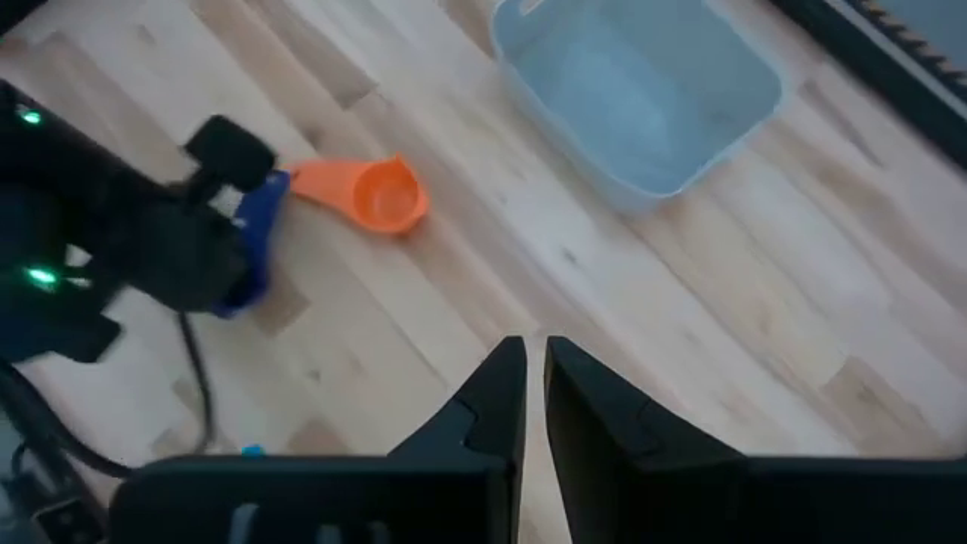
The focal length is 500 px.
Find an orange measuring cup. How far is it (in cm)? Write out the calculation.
Location: (373, 191)
Endpoints: (357, 160), (361, 225)
Apparent size = √((361 - 357)² + (225 - 160)²) = 65 px
True size ≈ 5.6 cm
Depth = focal length · true size / apparent size = 500 · 5.6 / 65 = 43.1 cm
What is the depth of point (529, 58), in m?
0.44
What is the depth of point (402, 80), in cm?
44.9
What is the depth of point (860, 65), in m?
0.43
